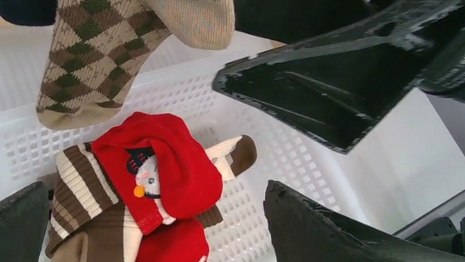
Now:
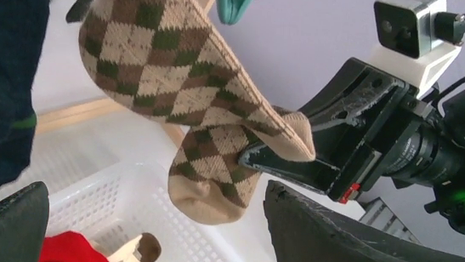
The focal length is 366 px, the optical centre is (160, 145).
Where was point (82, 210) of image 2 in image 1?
[183, 97]
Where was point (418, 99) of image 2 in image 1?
out of view
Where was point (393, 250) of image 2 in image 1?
on the gripper
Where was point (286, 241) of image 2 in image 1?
on the gripper
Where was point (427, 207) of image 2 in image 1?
out of view
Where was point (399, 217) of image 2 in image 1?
out of view
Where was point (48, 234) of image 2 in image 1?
[145, 112]
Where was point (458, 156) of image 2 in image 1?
out of view
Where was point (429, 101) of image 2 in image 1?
out of view
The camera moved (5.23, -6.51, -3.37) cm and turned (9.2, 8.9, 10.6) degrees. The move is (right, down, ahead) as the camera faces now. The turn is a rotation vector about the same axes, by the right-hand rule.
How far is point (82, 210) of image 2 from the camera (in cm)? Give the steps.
Same point in image 1: (183, 97)
Lens distortion: small
Corrected for the turn = (183, 97) rotated by (-9.2, -8.9, -10.6) degrees = (122, 158)
Disparity in y = 158 − 210 = -52 px
Pixels from centre = 158 − 145 = 13 px
Depth = (focal length × move down − pixels from centre × move ahead) ÷ disparity = (366 × (-6.51) − 13 × (-3.37)) ÷ (-52) = (-2382.66 − (-43.81)) ÷ (-52) = -2338.85 ÷ (-52) = 45.0 cm
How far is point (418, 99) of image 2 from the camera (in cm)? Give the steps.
Same point in image 1: out of view, so can't triangulate
Depth ≈ 26.6 cm
